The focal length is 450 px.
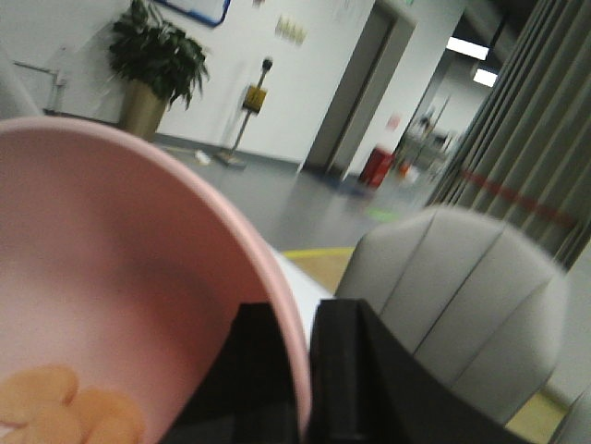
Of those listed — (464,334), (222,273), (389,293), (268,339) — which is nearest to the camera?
(268,339)

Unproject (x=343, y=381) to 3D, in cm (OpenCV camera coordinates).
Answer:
(1.0, 3.2, 8.7)

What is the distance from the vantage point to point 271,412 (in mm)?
79

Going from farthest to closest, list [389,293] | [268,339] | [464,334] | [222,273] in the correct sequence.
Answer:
[389,293], [464,334], [222,273], [268,339]

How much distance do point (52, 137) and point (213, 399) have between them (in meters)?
0.075

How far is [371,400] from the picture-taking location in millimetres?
83

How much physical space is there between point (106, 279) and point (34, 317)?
0.025m

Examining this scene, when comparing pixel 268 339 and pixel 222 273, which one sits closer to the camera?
pixel 268 339

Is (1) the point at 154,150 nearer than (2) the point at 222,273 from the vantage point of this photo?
Yes

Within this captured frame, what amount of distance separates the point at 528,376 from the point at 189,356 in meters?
0.901

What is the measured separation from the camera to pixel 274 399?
0.268 feet

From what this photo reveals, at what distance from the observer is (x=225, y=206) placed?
10.3 centimetres

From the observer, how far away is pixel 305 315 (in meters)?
0.620

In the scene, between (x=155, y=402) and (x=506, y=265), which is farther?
(x=506, y=265)

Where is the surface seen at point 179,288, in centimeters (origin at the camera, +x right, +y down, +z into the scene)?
(-3.7, 2.5, 15.0)

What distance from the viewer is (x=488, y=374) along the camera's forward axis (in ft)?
3.096

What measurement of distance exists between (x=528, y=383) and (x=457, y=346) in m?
0.188

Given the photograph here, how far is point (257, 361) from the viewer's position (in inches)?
3.61

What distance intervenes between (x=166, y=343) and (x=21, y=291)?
0.049 metres

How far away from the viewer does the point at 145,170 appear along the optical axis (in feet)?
0.405

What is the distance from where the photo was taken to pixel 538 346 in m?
0.884

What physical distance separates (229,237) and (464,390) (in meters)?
1.010

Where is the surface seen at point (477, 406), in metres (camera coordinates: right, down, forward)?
(0.378, 0.398, 0.938)
